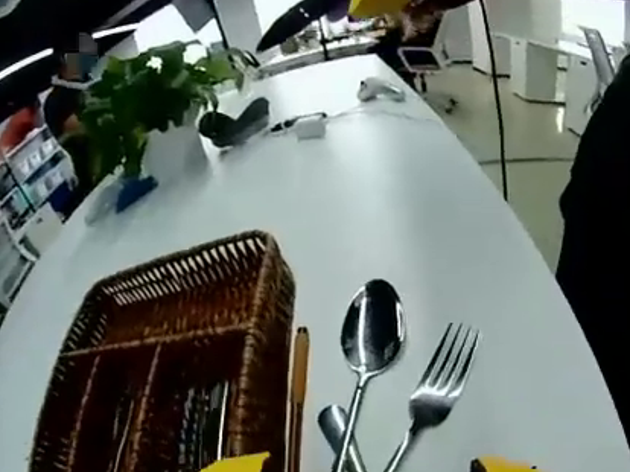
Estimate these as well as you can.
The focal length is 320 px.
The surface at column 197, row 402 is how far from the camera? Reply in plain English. The surface at column 197, row 402 has a depth from the camera of 20.5 centimetres.
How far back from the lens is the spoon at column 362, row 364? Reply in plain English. The camera sees the spoon at column 362, row 364 at a depth of 19.5 centimetres.
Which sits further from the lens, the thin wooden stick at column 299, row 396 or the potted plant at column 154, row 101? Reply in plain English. Of the potted plant at column 154, row 101 and the thin wooden stick at column 299, row 396, the one farther from the camera is the potted plant.
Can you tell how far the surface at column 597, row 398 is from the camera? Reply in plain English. The surface at column 597, row 398 appears at a camera distance of 12.3 centimetres.
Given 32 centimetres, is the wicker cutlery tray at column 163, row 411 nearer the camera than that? yep
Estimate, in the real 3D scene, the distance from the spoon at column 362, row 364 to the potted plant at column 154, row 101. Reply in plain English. In the real scene, the spoon at column 362, row 364 and the potted plant at column 154, row 101 are separated by 57.5 centimetres, point to point.
